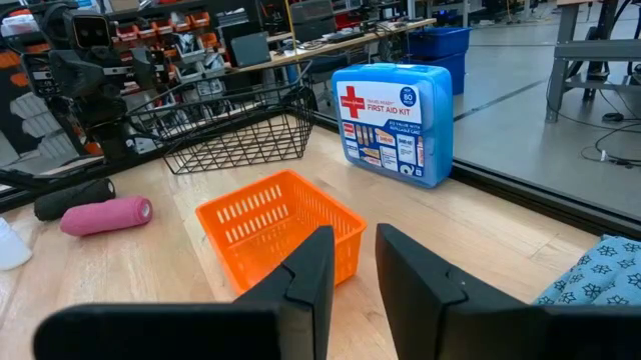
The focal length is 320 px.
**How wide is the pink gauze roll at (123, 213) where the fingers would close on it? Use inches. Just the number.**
1.5

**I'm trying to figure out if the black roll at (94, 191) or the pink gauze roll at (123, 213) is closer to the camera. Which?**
pink gauze roll

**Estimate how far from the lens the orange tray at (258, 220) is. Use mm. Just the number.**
365

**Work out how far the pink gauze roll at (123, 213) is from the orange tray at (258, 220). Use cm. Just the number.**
19.8

